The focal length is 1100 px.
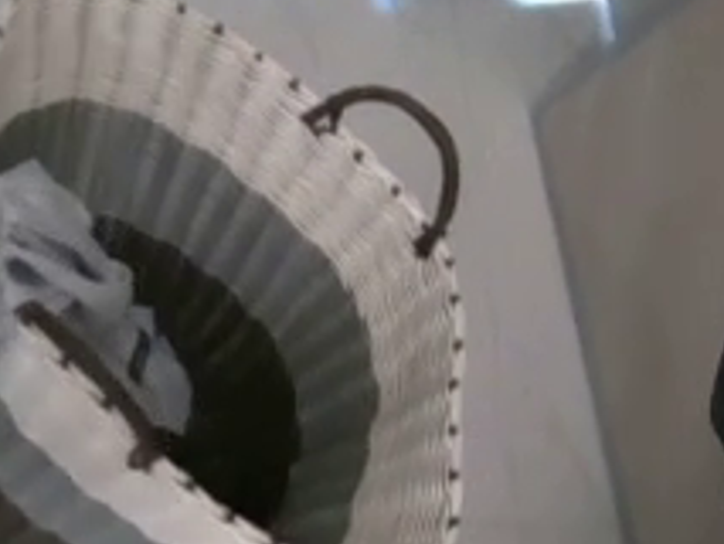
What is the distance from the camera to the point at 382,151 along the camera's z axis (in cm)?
146.5

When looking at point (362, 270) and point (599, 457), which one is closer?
point (362, 270)

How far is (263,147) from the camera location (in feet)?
3.030

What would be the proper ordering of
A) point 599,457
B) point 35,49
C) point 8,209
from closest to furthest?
1. point 8,209
2. point 35,49
3. point 599,457

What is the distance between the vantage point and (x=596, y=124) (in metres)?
1.514

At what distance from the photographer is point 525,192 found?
1.546 meters

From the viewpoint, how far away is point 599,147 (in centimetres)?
149.9

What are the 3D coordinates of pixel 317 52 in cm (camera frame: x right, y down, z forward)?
(-6.5, -29.1, 149.1)

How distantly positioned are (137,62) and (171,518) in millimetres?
386

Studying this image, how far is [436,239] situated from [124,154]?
324 millimetres

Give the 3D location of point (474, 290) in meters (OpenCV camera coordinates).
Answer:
(0.138, 0.025, 1.439)

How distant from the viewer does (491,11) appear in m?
1.667

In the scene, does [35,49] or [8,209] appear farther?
[35,49]

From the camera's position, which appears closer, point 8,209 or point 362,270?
point 8,209

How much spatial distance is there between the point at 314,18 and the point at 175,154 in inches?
23.16

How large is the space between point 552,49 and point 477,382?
0.571 m

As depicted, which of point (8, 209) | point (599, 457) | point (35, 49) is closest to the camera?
point (8, 209)

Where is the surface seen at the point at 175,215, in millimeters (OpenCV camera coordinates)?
(-181, -54, 1045)

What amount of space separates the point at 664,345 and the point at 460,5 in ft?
1.952

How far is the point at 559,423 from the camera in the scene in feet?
4.605

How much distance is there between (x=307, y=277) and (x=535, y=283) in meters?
0.555

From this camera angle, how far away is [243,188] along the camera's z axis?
3.199 ft

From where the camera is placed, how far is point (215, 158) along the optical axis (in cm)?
96.5
